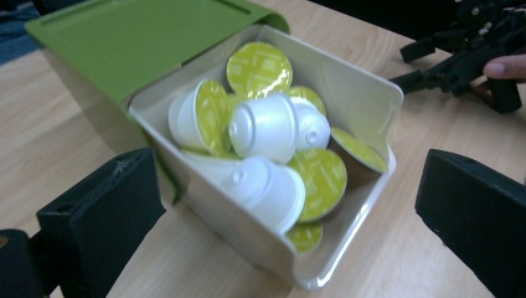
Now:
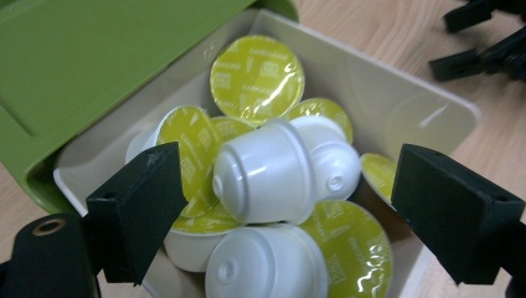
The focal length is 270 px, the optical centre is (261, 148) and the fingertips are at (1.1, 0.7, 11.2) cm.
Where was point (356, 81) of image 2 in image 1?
[329, 77]
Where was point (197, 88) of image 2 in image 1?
[217, 75]
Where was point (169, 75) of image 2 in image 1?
[196, 63]
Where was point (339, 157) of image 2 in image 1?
[316, 120]
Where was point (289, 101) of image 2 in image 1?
[282, 86]
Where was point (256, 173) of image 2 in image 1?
[261, 120]
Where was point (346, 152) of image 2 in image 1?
[321, 119]
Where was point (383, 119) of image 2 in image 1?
[348, 105]
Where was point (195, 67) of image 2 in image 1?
[217, 59]
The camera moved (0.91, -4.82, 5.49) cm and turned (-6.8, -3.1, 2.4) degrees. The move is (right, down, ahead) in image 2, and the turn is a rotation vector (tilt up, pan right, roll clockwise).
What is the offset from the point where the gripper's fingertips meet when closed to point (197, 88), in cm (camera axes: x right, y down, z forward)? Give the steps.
Match in image 1: (217, 75)
Lens distortion: small
Corrected for the turn = (217, 75) rotated by (6.8, 3.1, -2.4) degrees = (227, 42)
Shift in y = 42 - 88 = -46 px
Pixels from centre = 42 - 148 = -106 px
Depth = (focal length * move down - pixels from centre * move ahead) / shift = (270 * (-4.82) - (-106) * 5.49) / (-46) = (-1301.4 - (-581.94)) / (-46) = -719.46 / (-46) = 15.6 cm
Right of the camera = (x - centre x) * depth / focal length = (197 - 261) * 15.6 / 270 = -3.7 cm
Down from the camera = (y - centre y) * depth / focal length = (88 - 148) * 15.6 / 270 = -3.5 cm
Offset = (right, down, depth) - fingertips = (-3.7, -3.5, 15.6) - (1.1, 0.7, 11.2) = (-4.8, -4.2, 4.4) cm
Would the fingertips close on that exact spot? no
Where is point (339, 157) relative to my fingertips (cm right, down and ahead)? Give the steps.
Match in image 1: (316, 120)
Lens distortion: small
Corrected for the turn = (316, 120) rotated by (6.8, 3.1, -2.4) degrees = (331, 84)
Shift in y = 84 - 157 = -73 px
Pixels from centre = 84 - 148 = -64 px
Depth = (focal length * move down - pixels from centre * move ahead) / shift = (270 * (-4.82) - (-64) * 5.49) / (-73) = (-1301.4 - (-351.36)) / (-73) = -950.04 / (-73) = 13.0 cm
Right of the camera = (x - centre x) * depth / focal length = (339 - 261) * 13.0 / 270 = 3.8 cm
Down from the camera = (y - centre y) * depth / focal length = (157 - 148) * 13.0 / 270 = 0.4 cm
Offset = (right, down, depth) - fingertips = (3.8, 0.4, 13.0) - (1.1, 0.7, 11.2) = (2.7, -0.3, 1.8) cm
Would the fingertips close on that exact spot? no
